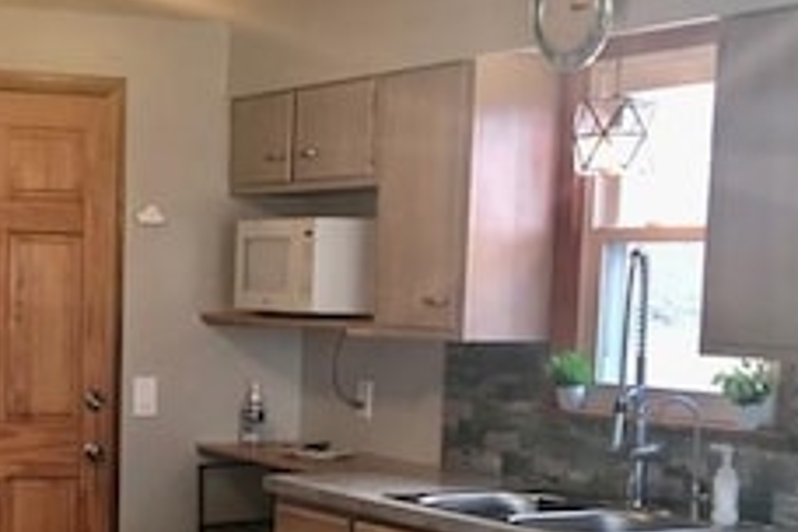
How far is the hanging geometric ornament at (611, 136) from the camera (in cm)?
439.8
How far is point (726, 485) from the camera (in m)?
4.176
